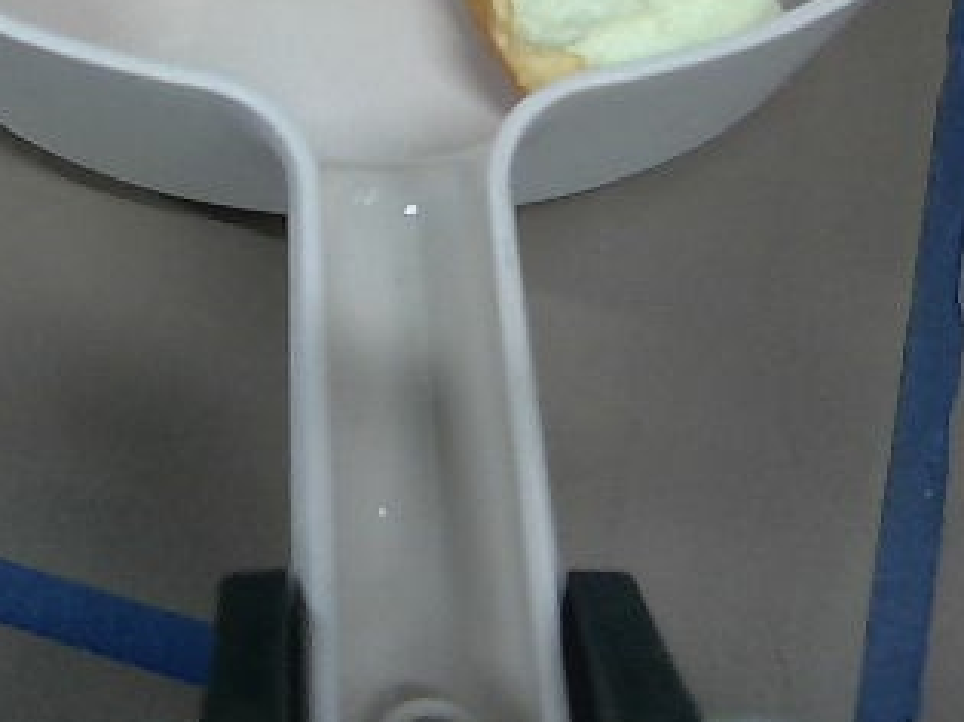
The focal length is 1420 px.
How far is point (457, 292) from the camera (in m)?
0.165
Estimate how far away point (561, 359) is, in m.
0.263
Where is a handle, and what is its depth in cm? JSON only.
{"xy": [423, 552], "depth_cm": 14.9}
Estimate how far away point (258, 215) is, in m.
0.275
